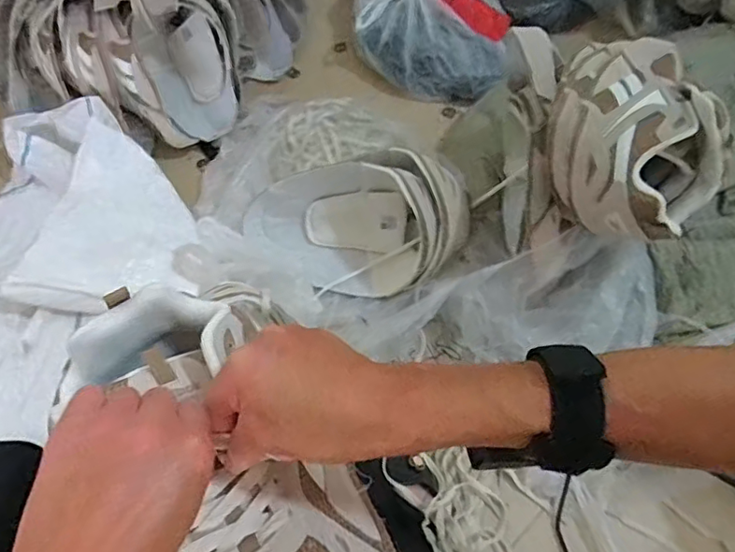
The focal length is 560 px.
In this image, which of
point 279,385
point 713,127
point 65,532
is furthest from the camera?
point 713,127

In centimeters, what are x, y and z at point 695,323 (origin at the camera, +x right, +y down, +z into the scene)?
(37.4, 5.3, 66.1)

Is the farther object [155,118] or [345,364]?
[155,118]

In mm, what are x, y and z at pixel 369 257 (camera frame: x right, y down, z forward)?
(3, -25, 774)

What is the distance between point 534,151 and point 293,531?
0.501 metres

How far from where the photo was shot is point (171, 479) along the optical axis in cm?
23.3

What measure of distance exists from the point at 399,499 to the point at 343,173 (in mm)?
393

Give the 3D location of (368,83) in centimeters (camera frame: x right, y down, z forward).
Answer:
(0.2, -31.5, 91.8)

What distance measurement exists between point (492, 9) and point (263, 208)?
1.656 ft

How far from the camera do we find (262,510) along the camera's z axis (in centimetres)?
30.2

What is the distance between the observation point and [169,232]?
0.742 meters

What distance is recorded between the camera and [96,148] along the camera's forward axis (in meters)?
0.750

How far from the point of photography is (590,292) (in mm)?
649

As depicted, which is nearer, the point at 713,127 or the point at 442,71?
the point at 713,127

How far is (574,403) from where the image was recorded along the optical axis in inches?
10.01

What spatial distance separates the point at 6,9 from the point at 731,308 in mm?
1024

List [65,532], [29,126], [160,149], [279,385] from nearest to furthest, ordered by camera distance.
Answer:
[65,532] → [279,385] → [29,126] → [160,149]

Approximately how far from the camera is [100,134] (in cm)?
75.0

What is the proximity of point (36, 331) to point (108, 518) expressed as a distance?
0.543 metres

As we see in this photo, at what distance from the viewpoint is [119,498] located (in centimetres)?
21.9

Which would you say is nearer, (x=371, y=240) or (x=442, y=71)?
(x=371, y=240)

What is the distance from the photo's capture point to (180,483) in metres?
0.235

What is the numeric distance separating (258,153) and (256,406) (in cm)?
60.3
